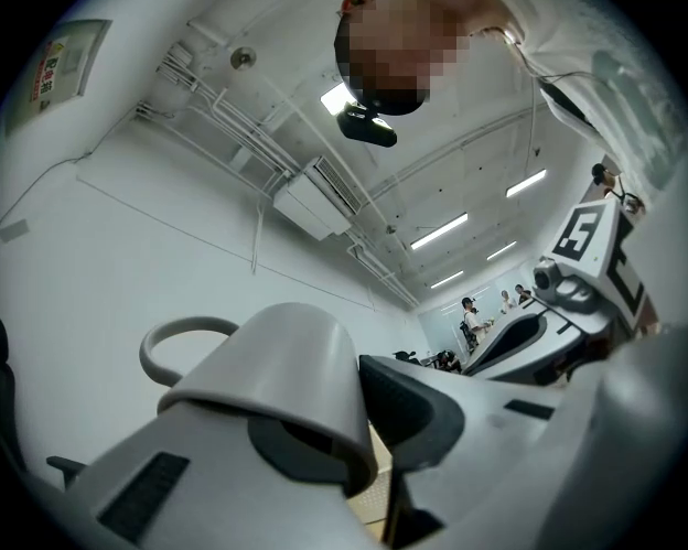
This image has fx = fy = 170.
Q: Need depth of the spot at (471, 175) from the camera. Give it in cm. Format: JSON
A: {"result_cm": 254}
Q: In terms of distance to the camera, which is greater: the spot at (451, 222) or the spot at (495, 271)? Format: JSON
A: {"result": "spot at (495, 271)"}
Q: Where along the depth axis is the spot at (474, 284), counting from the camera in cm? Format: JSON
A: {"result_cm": 465}
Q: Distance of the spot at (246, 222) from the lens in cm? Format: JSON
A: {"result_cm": 152}
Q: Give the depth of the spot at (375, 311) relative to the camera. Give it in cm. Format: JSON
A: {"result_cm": 330}
